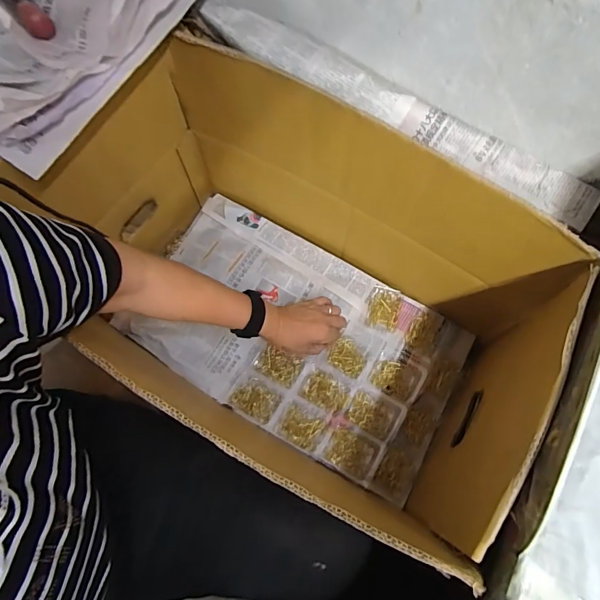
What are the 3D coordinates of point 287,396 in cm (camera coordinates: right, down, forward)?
(-1.8, 15.8, 60.9)

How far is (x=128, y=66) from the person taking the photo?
444mm

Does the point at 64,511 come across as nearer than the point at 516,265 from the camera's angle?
Yes

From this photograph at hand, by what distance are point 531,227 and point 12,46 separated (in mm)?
610

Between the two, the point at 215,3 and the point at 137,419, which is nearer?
the point at 137,419

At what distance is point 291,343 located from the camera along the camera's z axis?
1.815 feet

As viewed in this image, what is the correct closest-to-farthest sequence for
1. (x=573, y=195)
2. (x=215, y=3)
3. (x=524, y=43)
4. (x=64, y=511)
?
1. (x=64, y=511)
2. (x=524, y=43)
3. (x=573, y=195)
4. (x=215, y=3)

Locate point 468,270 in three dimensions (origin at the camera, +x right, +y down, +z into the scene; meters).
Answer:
(0.245, -0.040, 0.539)

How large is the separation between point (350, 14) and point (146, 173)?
14.35 inches

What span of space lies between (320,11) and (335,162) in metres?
0.194

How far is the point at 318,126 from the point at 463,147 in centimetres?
19.8

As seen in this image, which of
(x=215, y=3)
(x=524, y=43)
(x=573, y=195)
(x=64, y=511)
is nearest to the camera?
(x=64, y=511)

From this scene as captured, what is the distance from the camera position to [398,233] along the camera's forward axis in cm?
57.2

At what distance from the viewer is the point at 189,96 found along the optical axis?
1.900ft

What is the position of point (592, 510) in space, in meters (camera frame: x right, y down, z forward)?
(0.222, 0.160, 0.265)

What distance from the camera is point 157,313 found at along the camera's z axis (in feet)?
1.431

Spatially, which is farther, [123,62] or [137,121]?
[137,121]

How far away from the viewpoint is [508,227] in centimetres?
43.2

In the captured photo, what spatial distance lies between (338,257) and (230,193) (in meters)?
0.242

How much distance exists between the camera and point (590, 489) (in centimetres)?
27.0

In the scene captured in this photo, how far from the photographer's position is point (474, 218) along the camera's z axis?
1.489 ft

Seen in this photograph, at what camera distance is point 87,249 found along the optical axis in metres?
0.337

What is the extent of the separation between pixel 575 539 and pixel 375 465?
0.327 m
